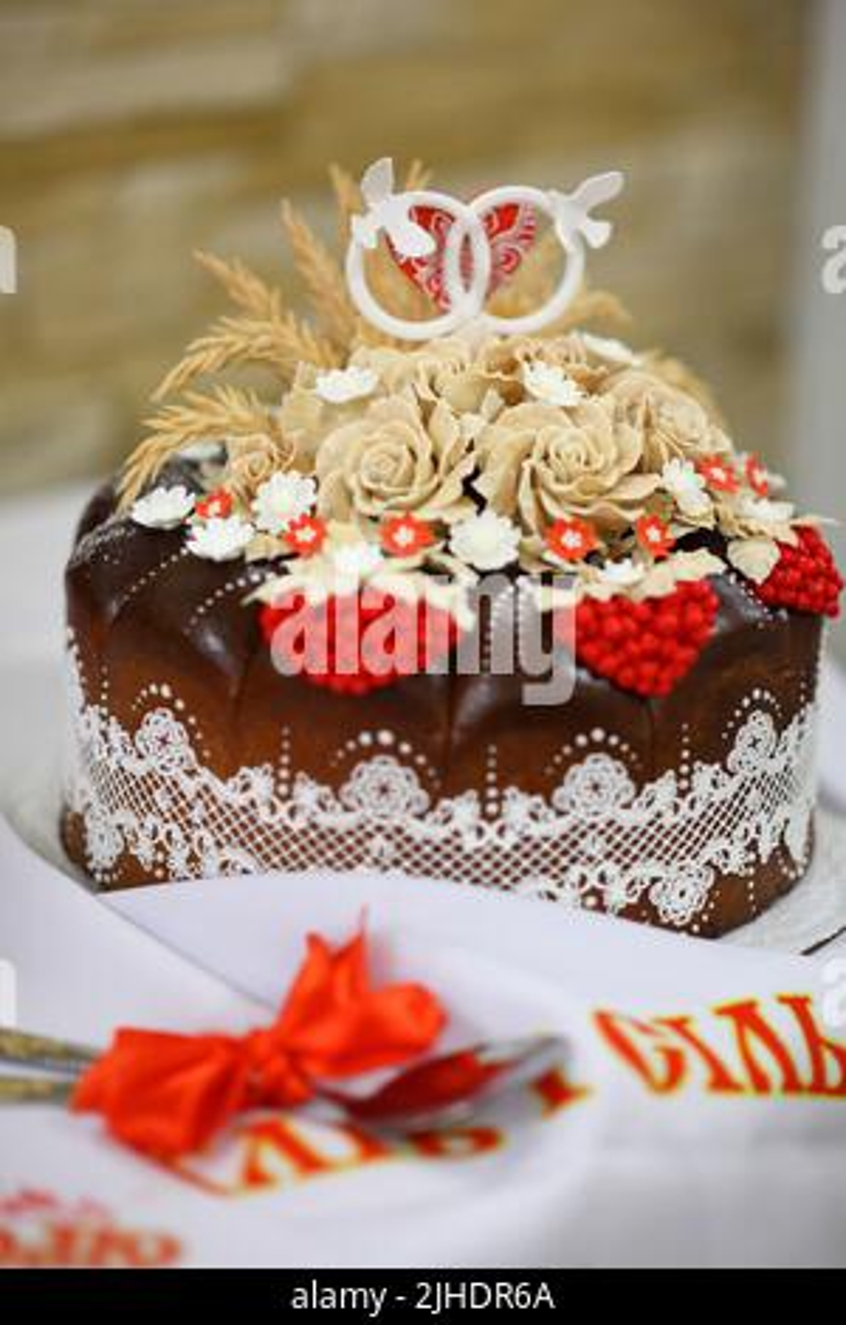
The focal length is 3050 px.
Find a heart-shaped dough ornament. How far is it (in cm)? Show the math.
Pixel: (500, 241)
Opposite edges: (401, 269), (537, 226)
Apparent size = √((537 − 401)² + (269 − 226)²) = 143 px
Real size ≈ 5.7 cm
Distance from the camera = focal length × real size / apparent size = 3050 × 5.7 / 143 = 121.6 cm
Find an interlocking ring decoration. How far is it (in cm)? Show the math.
Pixel: (469, 249)
Opposite edges: (348, 260), (610, 235)
Apparent size = √((610 − 348)² + (260 − 235)²) = 263 px
Real size ≈ 10.5 cm
Distance from the camera = focal length × real size / apparent size = 3050 × 10.5 / 263 = 121.8 cm
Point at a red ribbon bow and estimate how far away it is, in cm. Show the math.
Pixel: (258, 1061)
Opposite edges: (83, 1112), (430, 993)
Apparent size = √((430 − 83)² + (1112 − 993)²) = 367 px
Real size ≈ 12.6 cm
Distance from the camera = focal length × real size / apparent size = 3050 × 12.6 / 367 = 104.7 cm
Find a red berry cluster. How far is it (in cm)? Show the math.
Pixel: (356, 638)
Opposite edges: (266, 638), (458, 638)
Apparent size = 458 − 266 = 192 px
Real size ≈ 7.0 cm
Distance from the camera = focal length × real size / apparent size = 3050 × 7.0 / 192 = 111.2 cm
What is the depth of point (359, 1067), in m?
1.056
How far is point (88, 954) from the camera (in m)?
1.129
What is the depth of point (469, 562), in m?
1.136
